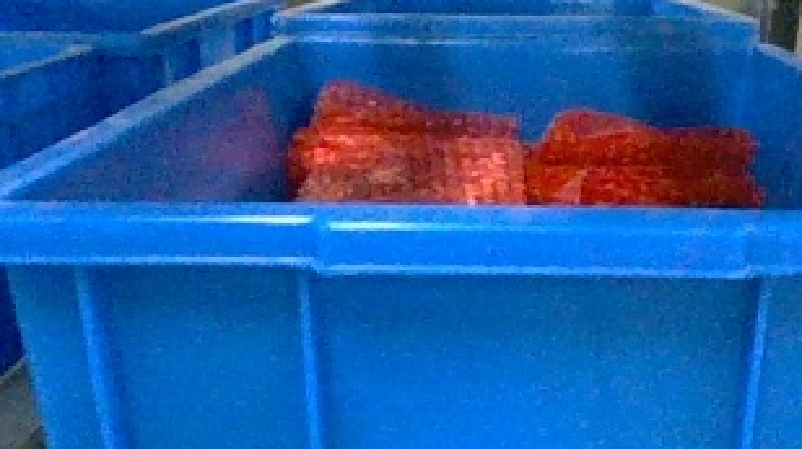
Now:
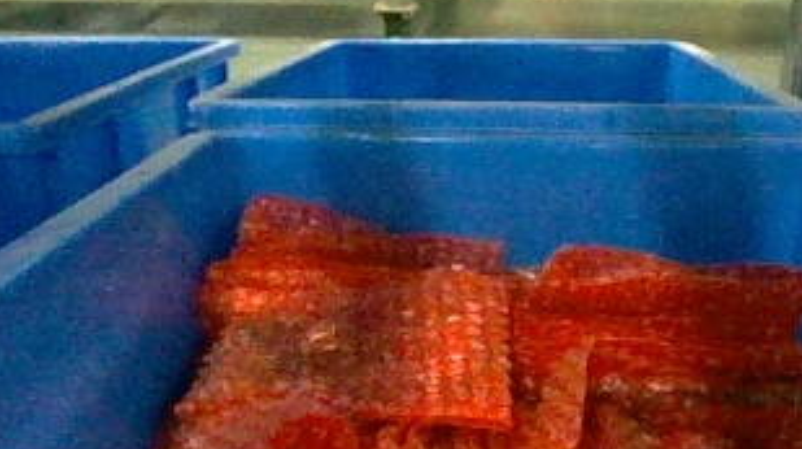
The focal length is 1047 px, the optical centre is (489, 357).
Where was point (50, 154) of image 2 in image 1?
[159, 59]
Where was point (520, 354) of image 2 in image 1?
[531, 188]
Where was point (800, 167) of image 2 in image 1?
[747, 62]
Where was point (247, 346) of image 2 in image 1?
[329, 182]
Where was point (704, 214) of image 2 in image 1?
[673, 102]
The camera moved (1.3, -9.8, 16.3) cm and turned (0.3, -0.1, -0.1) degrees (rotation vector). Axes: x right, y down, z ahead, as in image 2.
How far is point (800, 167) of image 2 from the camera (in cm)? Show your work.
In image 1: (747, 62)
Lens distortion: small
Corrected for the turn = (747, 62) rotated by (-0.3, 0.1, 0.1) degrees = (749, 68)
Disparity in y = 68 - 167 = -99 px
Pixels from centre = 68 - 357 = -289 px
Depth = (focal length * move down - pixels from centre * move ahead) / disparity = (1047 * (-9.8) - (-289) * 16.3) / (-99) = (-10260.6 - (-4710.7)) / (-99) = -5549.9 / (-99) = 56.1 cm
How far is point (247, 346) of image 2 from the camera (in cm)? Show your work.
In image 1: (329, 182)
Lens distortion: small
Corrected for the turn = (329, 182) rotated by (-0.3, 0.1, 0.1) degrees = (331, 187)
Disparity in y = 187 - 346 = -159 px
Pixels from centre = 187 - 357 = -170 px
Depth = (focal length * move down - pixels from centre * move ahead) / disparity = (1047 * (-9.8) - (-170) * 16.3) / (-159) = (-10260.6 - (-2771)) / (-159) = -7489.6 / (-159) = 47.1 cm
